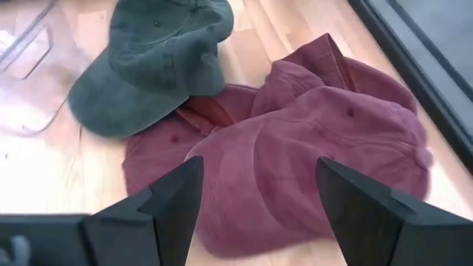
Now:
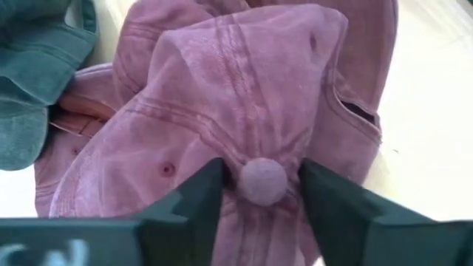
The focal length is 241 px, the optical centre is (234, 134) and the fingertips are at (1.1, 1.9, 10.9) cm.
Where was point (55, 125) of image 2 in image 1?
[178, 113]
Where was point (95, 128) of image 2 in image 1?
[208, 126]
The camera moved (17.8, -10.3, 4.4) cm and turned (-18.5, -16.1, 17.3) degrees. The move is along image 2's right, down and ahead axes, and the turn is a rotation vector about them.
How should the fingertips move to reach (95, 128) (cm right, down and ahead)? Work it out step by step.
In image 1: (208, 126)
Lens distortion: small
Without the rotation = (208, 126) rotated by (18.5, 16.1, -17.3) degrees = (263, 43)
Disparity in x = 263 − 95 = 168 px
Pixels from centre = 263 − 234 = 29 px
Depth = (focal length × move right − pixels from centre × move ahead) ÷ disparity = (241 × 17.8 − 29 × 4.4) ÷ 168 = (4289.8 − 127.6) ÷ 168 = 4162.2 ÷ 168 = 24.8 cm
Right of the camera = (x − centre x) × depth ÷ focal length = (95 − 234) × 24.8 ÷ 241 = -14.3 cm
Down from the camera = (y − centre y) × depth ÷ focal length = (128 − 134) × 24.8 ÷ 241 = -0.6 cm
From the fingertips = (right, down, depth) − fingertips = (-14.3, -0.6, 24.8) − (1.1, 1.9, 10.9) = (-15.4, -2.5, 13.9) cm
Between the fingers? no
